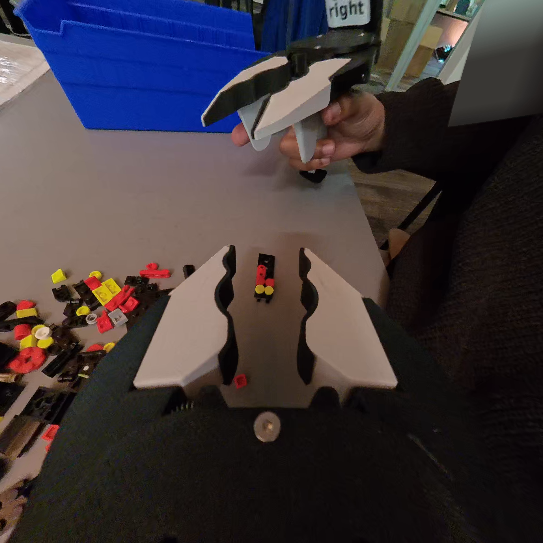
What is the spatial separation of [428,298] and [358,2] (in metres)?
0.247

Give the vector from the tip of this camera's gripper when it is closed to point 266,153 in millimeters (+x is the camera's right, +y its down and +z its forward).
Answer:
(-7, -162, 189)

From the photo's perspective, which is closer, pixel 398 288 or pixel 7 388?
pixel 7 388

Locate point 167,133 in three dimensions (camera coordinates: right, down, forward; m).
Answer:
(-0.149, -0.197, 0.324)

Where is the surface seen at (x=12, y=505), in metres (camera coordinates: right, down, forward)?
(-0.127, 0.115, 0.112)

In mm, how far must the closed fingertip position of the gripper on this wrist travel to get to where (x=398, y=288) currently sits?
139

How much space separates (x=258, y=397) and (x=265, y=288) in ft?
0.273

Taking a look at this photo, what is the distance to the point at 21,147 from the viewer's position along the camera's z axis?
0.838 ft

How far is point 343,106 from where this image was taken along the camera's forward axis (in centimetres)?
19.6

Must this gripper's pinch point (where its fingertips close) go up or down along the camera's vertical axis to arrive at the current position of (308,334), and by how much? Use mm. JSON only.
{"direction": "down", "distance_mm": 36}

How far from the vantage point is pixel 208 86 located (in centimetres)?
29.1

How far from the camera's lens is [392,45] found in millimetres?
3189

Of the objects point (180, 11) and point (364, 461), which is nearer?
point (364, 461)

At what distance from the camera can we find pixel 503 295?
0.499 feet

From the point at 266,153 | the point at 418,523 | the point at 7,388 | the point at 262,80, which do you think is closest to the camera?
the point at 418,523

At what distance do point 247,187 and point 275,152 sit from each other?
0.337 feet

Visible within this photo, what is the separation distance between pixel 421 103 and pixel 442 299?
22.6 cm

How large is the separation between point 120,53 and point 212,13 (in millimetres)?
243

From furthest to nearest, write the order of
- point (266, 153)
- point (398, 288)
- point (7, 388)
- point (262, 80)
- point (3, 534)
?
point (266, 153) → point (398, 288) → point (262, 80) → point (7, 388) → point (3, 534)

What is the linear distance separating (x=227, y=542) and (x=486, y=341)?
182mm

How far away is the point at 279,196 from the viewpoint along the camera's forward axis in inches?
11.39

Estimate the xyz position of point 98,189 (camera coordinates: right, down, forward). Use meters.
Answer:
(-0.183, -0.086, 0.241)

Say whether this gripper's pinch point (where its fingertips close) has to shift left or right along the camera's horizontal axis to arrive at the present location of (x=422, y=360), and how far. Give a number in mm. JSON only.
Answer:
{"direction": "right", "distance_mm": 45}

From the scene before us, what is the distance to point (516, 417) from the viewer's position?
13.1 cm

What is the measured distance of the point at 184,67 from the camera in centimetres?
26.7

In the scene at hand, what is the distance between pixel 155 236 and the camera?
221 millimetres

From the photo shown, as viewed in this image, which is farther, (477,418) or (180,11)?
(180,11)
